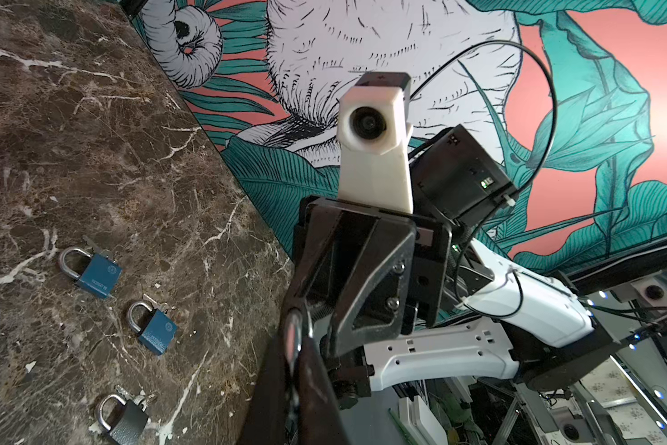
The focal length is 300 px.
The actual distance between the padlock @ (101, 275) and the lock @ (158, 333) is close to 4 inches.
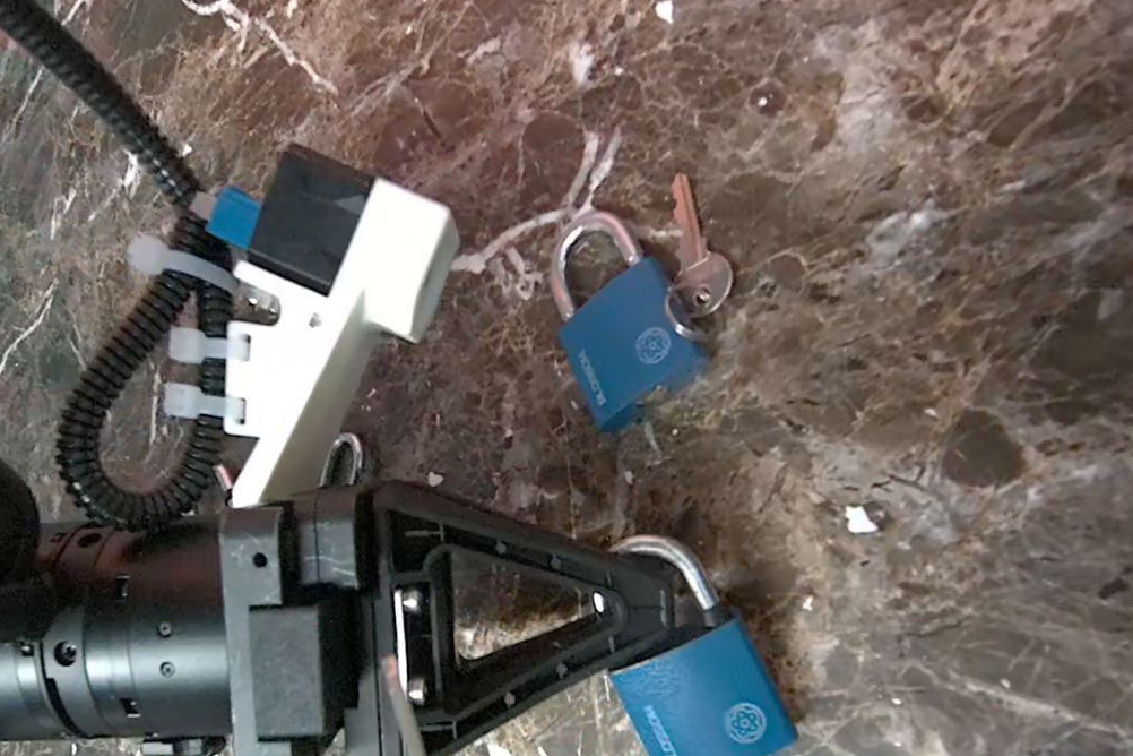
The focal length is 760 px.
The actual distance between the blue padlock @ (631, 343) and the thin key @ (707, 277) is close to 1 inch.
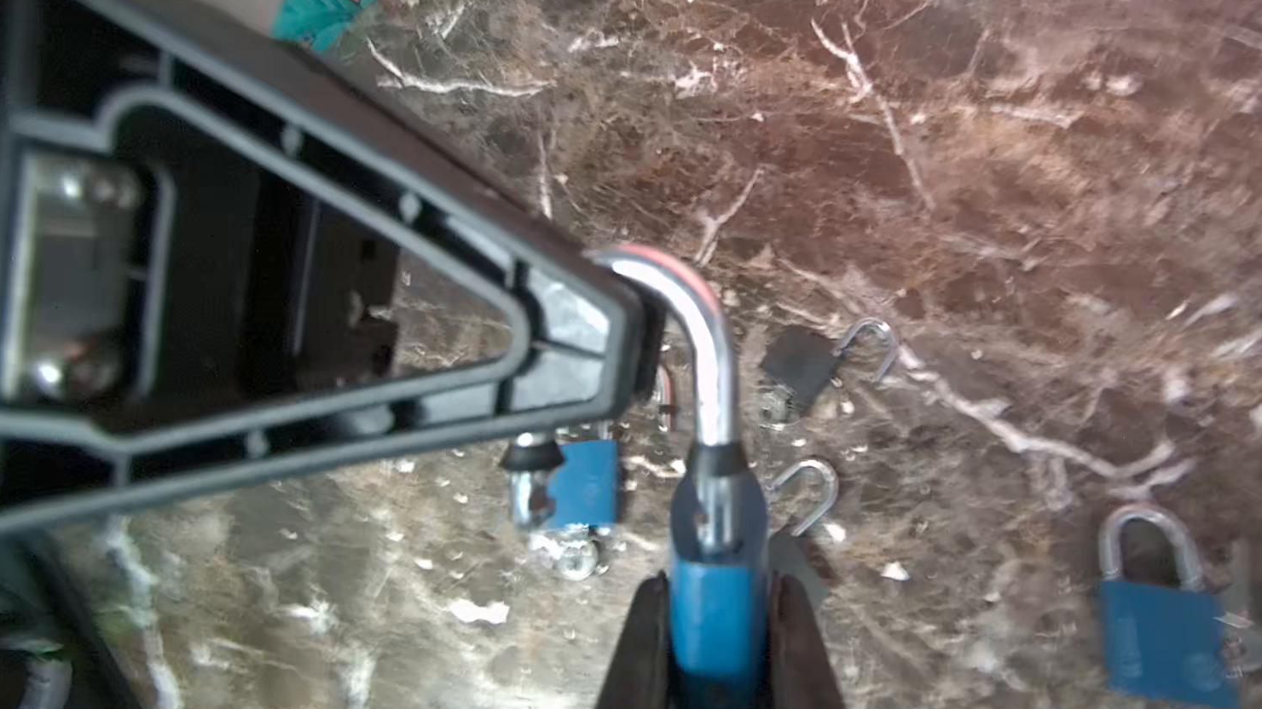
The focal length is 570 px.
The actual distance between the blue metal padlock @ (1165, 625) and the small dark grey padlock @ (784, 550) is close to 6 inches.
